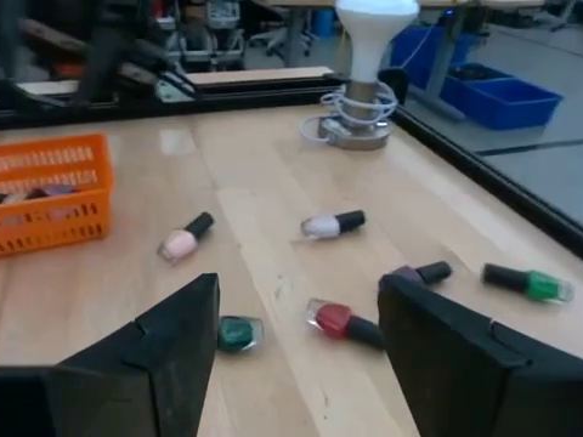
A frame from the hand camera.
Prompt: Range to the point at [514, 276]? Answer in m.
Response: 0.333 m

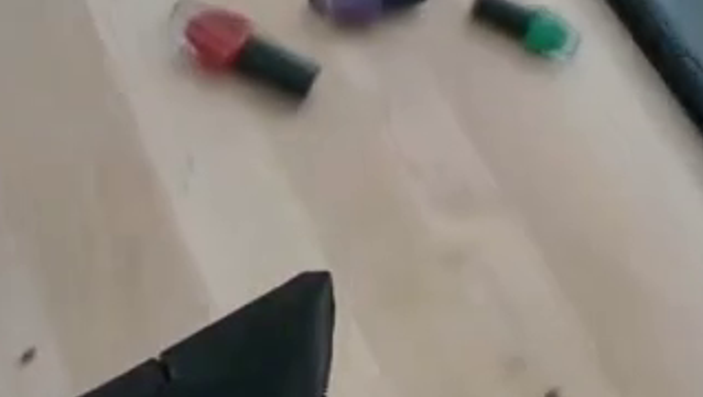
Prompt: Range to the point at [322, 51]? Answer in m.
Response: 0.329 m

